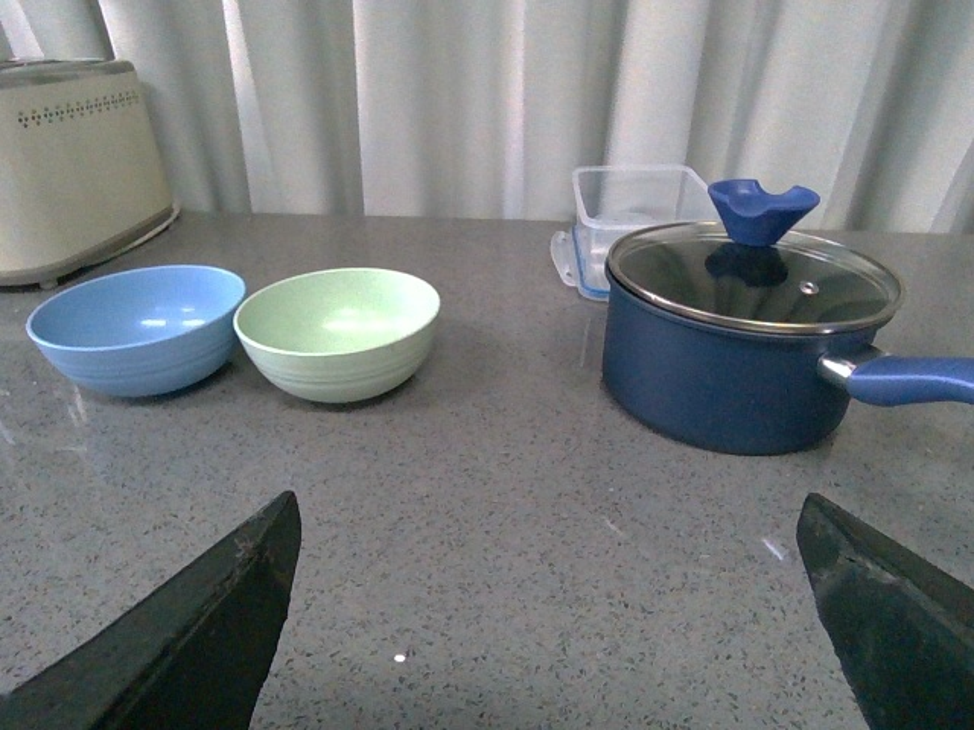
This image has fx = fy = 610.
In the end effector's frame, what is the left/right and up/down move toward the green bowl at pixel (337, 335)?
left 0.123 m, then down 0.136 m
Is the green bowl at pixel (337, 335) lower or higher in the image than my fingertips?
higher
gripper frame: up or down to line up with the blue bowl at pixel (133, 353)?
down
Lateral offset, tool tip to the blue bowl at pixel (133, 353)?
left 0.222 m
